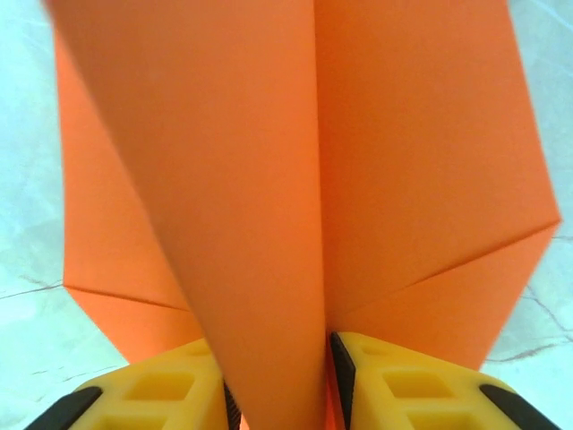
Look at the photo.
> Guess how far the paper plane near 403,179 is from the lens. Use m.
0.078 metres.
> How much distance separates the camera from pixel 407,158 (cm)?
Around 7.7 centimetres.
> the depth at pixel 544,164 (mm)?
75 millimetres or so.
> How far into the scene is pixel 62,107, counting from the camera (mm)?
About 80 millimetres.
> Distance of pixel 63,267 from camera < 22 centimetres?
Yes.
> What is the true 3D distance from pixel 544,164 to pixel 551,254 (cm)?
My estimate is 2.2 centimetres.
